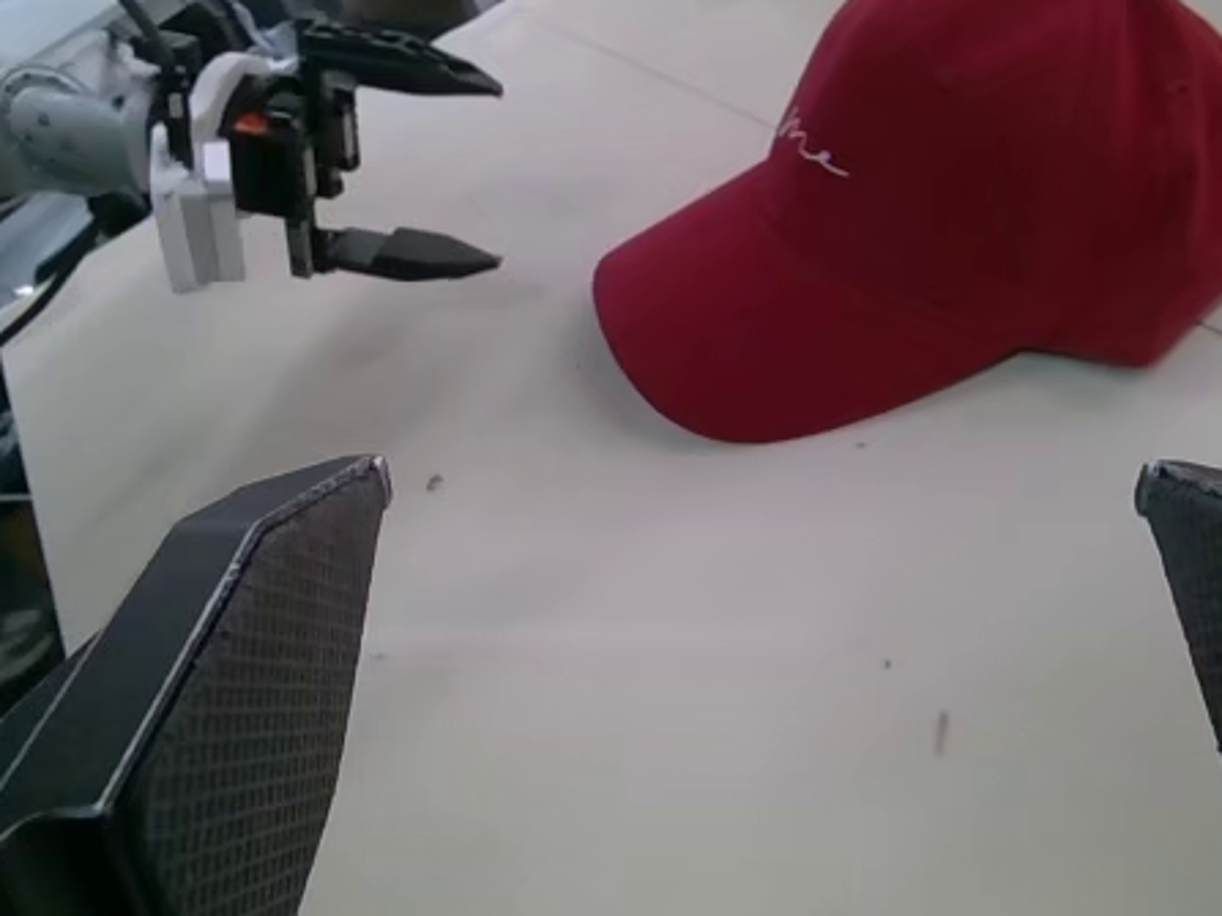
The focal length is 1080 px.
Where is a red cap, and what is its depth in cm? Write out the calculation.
Pixel: (966, 209)
Edges: (736, 442), (1182, 6)
Size in pixels = √((1182 - 736)² + (442 - 6)²) = 624 px
True size ≈ 19.6 cm
Distance = focal length · true size / size in pixels = 1080 · 19.6 / 624 = 33.9 cm
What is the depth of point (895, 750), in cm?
28.4
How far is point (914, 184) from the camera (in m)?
0.354
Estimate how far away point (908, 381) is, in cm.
36.8
